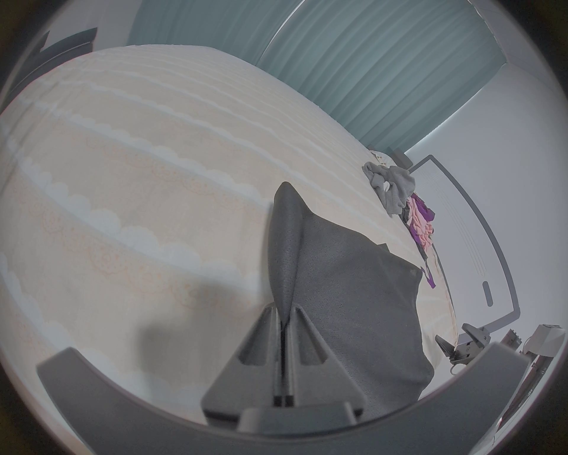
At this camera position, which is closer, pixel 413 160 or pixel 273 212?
pixel 273 212

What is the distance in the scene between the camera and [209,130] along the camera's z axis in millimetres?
151

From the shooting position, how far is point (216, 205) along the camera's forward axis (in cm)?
11.4

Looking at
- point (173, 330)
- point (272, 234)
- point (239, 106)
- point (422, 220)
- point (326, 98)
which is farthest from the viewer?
point (326, 98)

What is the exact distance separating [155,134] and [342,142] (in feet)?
2.025

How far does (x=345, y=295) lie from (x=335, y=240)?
6.1 centimetres

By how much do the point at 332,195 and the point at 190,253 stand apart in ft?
0.698

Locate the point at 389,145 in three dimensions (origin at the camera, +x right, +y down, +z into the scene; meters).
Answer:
(1.178, -0.911, 1.367)

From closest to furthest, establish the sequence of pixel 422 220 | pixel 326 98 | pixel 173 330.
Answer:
pixel 173 330 < pixel 422 220 < pixel 326 98

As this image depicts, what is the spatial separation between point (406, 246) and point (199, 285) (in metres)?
0.532

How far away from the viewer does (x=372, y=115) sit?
3.724 ft

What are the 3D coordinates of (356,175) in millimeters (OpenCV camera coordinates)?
(201, -145, 389)

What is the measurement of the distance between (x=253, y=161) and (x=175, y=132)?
9.1cm

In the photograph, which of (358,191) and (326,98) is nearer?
(358,191)

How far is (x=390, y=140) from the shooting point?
1.304m

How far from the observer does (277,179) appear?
0.570 feet

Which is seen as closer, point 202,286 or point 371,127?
point 202,286

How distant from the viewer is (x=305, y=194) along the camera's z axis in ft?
0.625

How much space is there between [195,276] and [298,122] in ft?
1.362

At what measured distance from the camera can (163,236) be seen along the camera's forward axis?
0.082 m

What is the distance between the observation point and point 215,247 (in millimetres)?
99

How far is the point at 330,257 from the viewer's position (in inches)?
6.13

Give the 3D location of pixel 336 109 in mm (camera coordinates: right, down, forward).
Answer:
(492, -1097, 1156)
